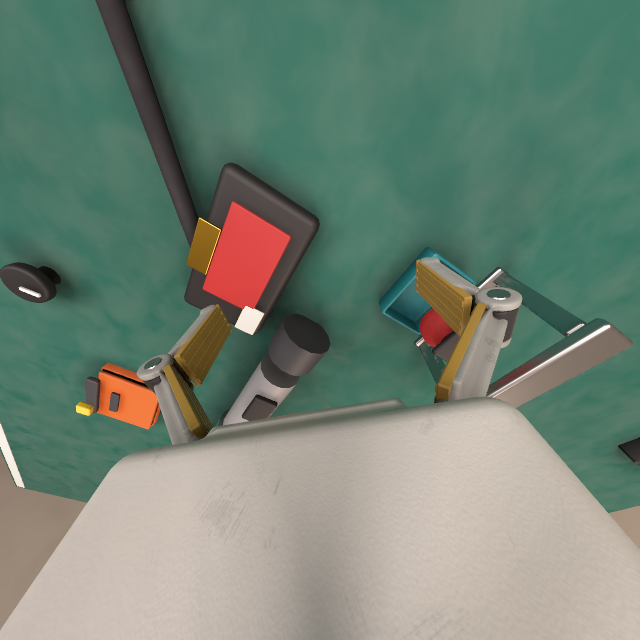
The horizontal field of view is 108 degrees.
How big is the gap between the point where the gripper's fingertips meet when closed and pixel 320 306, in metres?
0.096

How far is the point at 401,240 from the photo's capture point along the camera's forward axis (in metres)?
0.222

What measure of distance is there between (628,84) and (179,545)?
330 millimetres

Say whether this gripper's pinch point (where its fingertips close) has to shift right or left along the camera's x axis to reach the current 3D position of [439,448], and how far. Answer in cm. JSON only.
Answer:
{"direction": "right", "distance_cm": 2.4}

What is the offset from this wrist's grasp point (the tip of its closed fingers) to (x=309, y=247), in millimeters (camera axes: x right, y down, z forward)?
(-8, -55, 59)

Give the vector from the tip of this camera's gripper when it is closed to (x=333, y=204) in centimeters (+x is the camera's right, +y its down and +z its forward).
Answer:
(1.4, -8.7, 3.6)

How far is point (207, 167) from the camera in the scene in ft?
0.645

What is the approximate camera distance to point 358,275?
0.244 metres

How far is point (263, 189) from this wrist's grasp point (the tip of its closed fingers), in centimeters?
10.0

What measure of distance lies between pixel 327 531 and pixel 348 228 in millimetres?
220

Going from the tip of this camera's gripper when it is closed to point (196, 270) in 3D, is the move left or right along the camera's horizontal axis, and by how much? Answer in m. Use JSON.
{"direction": "left", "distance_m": 0.120}

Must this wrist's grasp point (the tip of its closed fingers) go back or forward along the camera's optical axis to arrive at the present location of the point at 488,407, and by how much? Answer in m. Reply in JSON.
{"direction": "back", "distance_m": 0.125}

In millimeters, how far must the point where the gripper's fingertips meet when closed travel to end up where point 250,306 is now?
100

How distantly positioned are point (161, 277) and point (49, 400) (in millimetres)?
379

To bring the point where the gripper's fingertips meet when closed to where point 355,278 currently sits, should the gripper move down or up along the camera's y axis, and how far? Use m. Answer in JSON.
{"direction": "up", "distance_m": 0.027}

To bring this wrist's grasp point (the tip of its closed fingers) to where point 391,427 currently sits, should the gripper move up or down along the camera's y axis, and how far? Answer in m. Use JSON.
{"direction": "down", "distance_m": 0.039}

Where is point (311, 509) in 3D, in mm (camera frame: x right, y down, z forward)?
(-1, 32, 39)

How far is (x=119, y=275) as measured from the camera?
0.848ft

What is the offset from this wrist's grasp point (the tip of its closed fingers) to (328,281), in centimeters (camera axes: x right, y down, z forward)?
(1.1, -2.5, 7.8)

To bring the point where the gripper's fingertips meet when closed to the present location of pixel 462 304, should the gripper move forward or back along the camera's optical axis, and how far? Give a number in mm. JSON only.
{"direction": "back", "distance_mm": 61}
